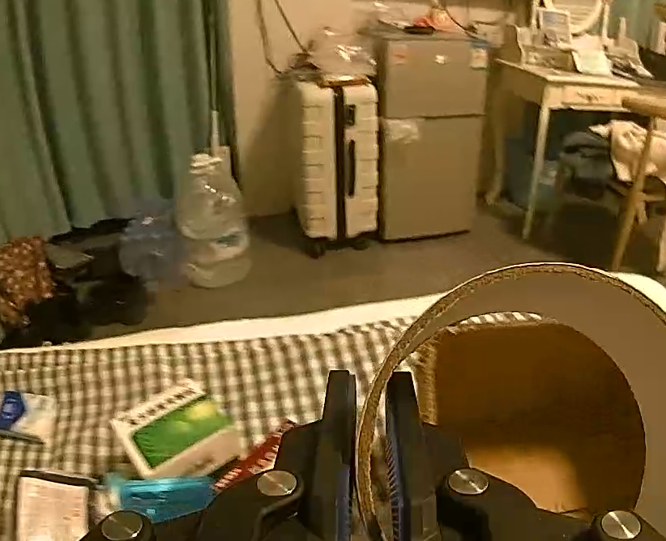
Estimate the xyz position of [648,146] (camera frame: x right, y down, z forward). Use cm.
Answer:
(95.8, -37.5, 126.8)

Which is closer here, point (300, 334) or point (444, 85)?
point (300, 334)

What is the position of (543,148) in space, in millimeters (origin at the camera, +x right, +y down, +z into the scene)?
(790, -460, 1725)

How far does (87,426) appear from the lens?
488 mm

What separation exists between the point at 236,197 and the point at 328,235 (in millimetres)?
381

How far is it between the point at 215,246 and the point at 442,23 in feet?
3.89

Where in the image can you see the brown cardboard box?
(548, 394)

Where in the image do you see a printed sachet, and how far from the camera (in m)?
(49,520), 0.351 m

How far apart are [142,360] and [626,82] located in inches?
75.47

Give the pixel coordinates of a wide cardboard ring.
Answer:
(653, 354)

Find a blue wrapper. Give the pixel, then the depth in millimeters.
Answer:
(163, 493), 360 millimeters

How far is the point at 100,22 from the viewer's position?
1.65 meters

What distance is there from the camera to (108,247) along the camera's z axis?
185.0 cm

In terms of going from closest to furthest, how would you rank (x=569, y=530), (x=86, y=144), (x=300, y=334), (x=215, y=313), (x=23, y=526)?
(x=569, y=530), (x=23, y=526), (x=300, y=334), (x=215, y=313), (x=86, y=144)

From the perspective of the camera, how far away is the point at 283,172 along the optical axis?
2070 millimetres

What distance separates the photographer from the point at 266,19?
5.729 feet

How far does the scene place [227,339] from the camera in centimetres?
59.9

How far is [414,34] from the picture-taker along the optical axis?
1.60 metres

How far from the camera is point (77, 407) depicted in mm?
507

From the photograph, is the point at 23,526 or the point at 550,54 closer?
the point at 23,526

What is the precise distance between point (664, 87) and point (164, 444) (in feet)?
6.93
